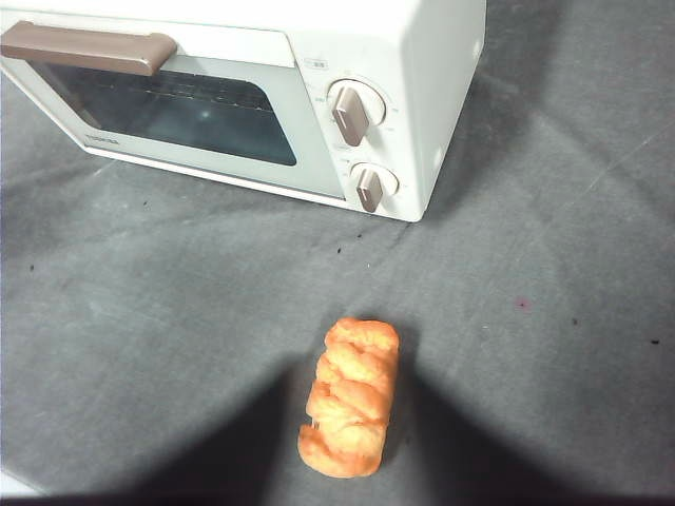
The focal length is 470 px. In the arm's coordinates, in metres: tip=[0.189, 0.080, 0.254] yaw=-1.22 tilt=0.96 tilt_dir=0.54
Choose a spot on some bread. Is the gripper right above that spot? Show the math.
Bread: at (350, 396)
Spot straight below the gripper: (431, 482)
Gap right in the image ≈ -0.045 m
Gap up in the image ≈ 0.048 m
Image right, in the arm's axes = (cos(yaw), sin(yaw)) = (cos(-1.22), sin(-1.22)) = (0.344, -0.939)
Image up, in the arm's axes = (-sin(yaw), cos(yaw)) = (0.939, 0.344)
Move = gap right × image right + gap up × image up = -0.045 × (0.344, -0.939) + 0.048 × (0.939, 0.344) = (0.030, 0.059) m
New position = tip + move = (0.189, 0.080) + (0.030, 0.059) = (0.219, 0.139) m
Distance to move = √(0.030² + 0.059²) = 0.066 m
Lined up (within 0.02 m)? 0.066 ≥ 0.02, so no
